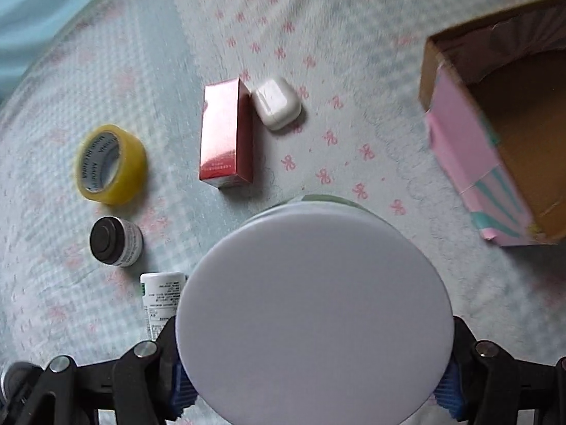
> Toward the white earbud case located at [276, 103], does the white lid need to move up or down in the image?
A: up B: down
A
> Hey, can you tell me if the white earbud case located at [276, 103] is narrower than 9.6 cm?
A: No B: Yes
B
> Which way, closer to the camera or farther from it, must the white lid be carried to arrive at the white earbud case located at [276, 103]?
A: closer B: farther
B
